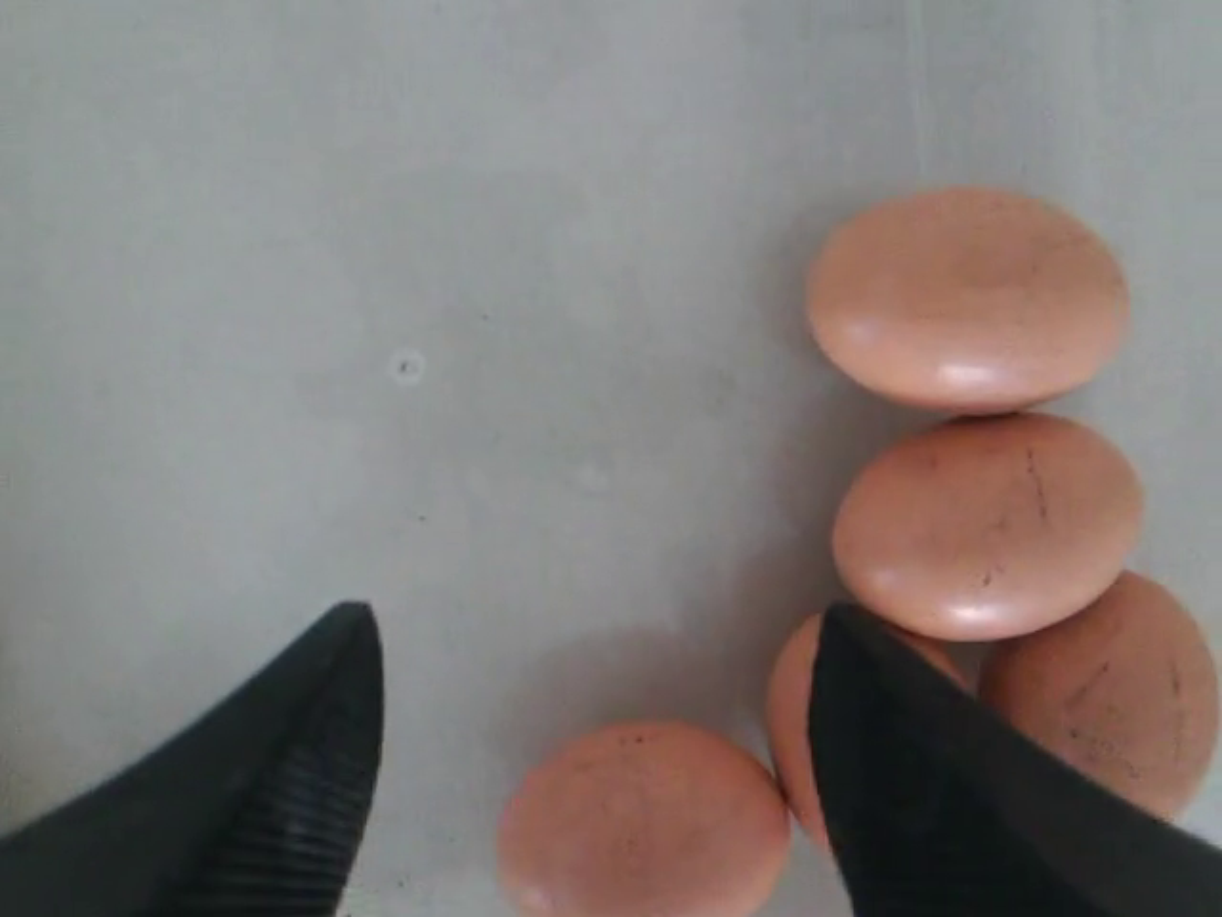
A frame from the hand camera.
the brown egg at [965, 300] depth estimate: 15.9 centimetres
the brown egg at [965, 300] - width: 5.5 centimetres
